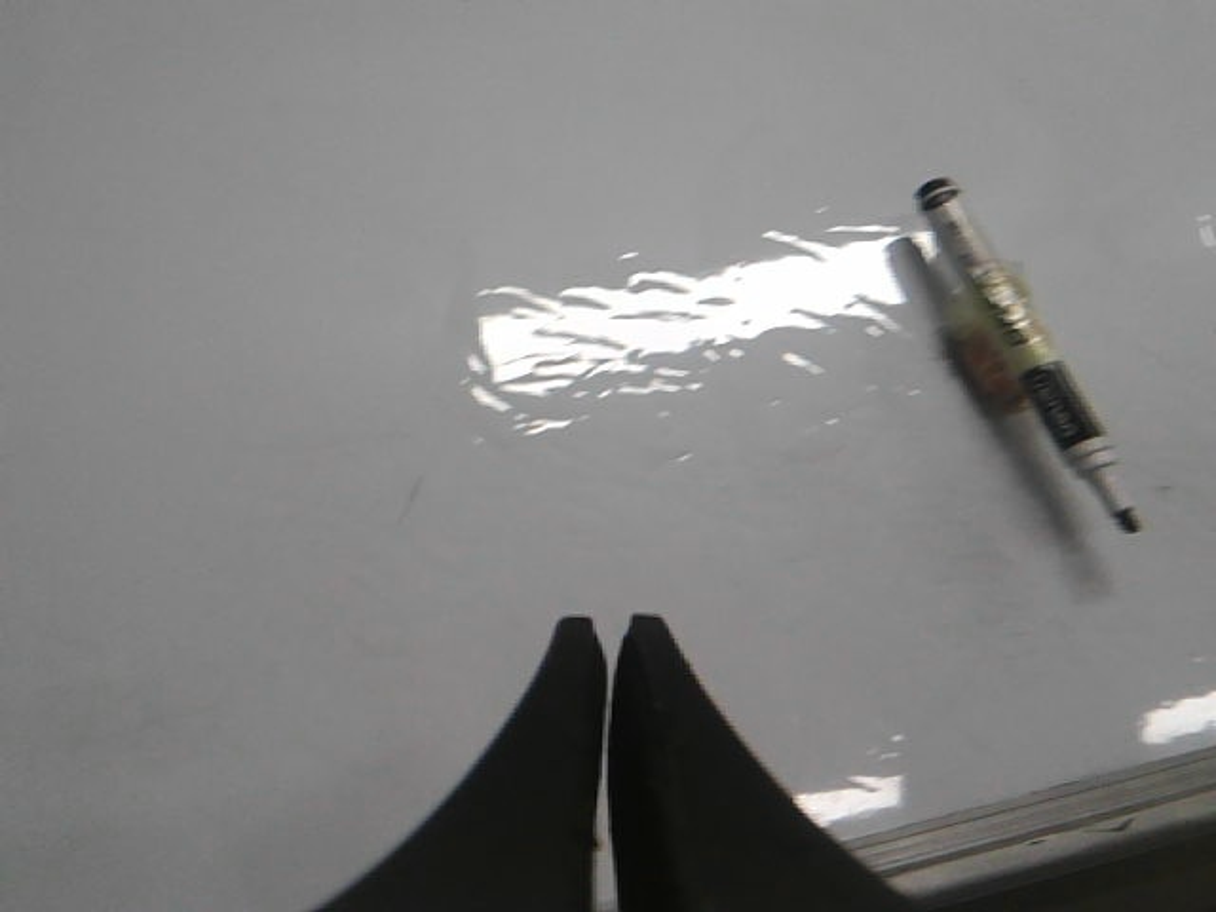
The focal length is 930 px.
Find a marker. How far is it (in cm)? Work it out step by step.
Position in the image: (1002, 295)
Opposite edges: (933, 181), (1134, 530)
Size in pixels = sqrt((1134 - 933)^2 + (530 - 181)^2) = 403 px
Physical size: about 13.6 cm
Distance = focal length * physical size / size in pixels = 930 * 13.6 / 403 = 31.4 cm
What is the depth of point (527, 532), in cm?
29.4
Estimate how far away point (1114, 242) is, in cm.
34.9
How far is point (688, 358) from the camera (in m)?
0.322
